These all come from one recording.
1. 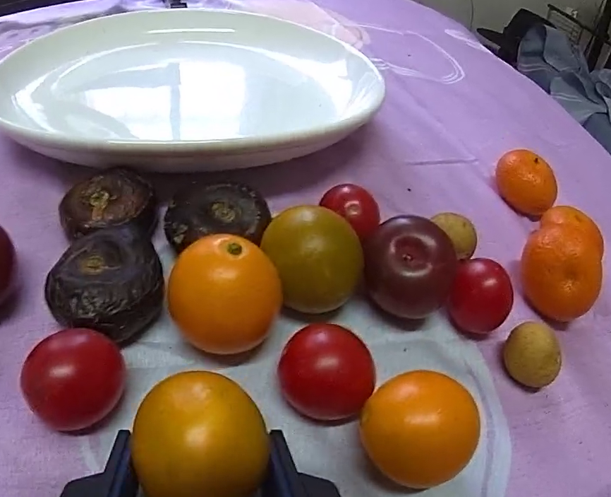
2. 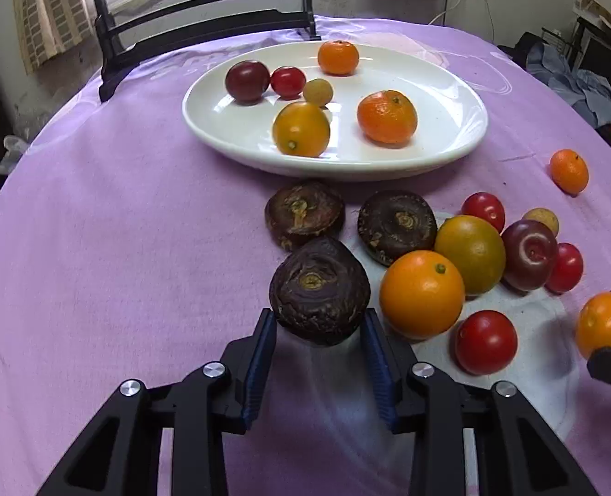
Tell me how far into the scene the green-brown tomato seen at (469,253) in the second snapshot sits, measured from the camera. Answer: Close to 111 millimeters.
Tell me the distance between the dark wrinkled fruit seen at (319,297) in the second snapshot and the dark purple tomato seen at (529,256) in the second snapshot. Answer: Estimated: 107 millimeters.
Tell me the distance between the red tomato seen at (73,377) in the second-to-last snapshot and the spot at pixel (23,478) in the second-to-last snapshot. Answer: It's about 38 millimeters.
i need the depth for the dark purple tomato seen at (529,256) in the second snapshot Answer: Close to 109 millimeters.
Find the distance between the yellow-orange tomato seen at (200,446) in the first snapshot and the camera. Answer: Its depth is about 86 millimeters.
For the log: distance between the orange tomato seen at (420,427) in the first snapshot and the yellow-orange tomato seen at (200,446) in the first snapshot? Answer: Just about 60 millimeters.
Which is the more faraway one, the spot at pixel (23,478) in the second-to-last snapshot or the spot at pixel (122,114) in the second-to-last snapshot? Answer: The spot at pixel (122,114) in the second-to-last snapshot is the more distant one.
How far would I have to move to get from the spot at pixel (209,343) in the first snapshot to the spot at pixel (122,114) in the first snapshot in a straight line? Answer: Approximately 174 millimeters.
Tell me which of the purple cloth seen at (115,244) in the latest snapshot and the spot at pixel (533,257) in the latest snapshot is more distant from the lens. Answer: The purple cloth seen at (115,244) in the latest snapshot is further away.
